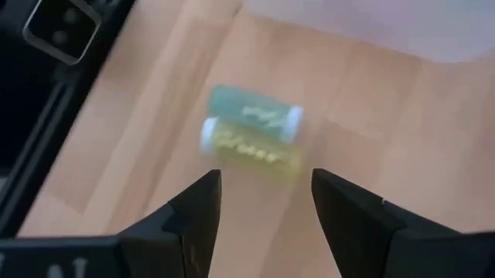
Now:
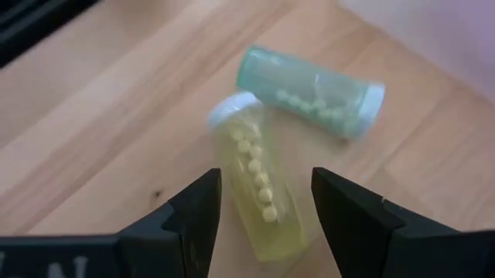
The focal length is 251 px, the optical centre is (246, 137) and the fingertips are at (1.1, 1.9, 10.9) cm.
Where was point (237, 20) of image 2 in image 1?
[196, 55]
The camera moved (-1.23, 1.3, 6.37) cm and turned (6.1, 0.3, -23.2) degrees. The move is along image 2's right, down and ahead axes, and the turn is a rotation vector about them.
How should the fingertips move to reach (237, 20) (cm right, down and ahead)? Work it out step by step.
Same point in image 1: (196, 55)
Lens distortion: small
With the camera's turn undone = (196, 55) rotated by (-6.1, -0.3, 23.2) degrees = (226, 70)
Disparity in y = 70 − 20 = 50 px
Pixels from centre = 70 − 137 = -67 px
Depth = (focal length × move down − pixels from centre × move ahead) ÷ disparity = (251 × 1.3 − (-67) × 6.37) ÷ 50 = (326.3 − (-426.79)) ÷ 50 = 753.09 ÷ 50 = 15.1 cm
Right of the camera = (x − centre x) × depth ÷ focal length = (237 − 246) × 15.1 ÷ 251 = -0.5 cm
Down from the camera = (y − centre y) × depth ÷ focal length = (20 − 137) × 15.1 ÷ 251 = -7.0 cm
From the fingertips = (right, down, depth) − fingertips = (-0.5, -7.0, 15.1) − (1.1, 1.9, 10.9) = (-1.6, -8.9, 4.2) cm
Would closing now pinch that exact spot? no
